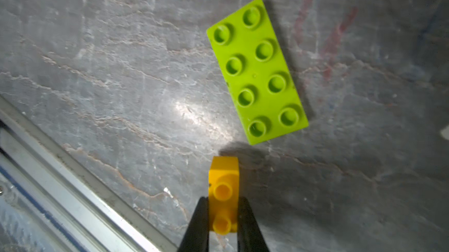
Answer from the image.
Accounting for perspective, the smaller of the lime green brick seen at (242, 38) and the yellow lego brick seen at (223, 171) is the yellow lego brick.
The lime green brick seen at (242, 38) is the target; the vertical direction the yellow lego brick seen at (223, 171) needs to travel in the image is up.
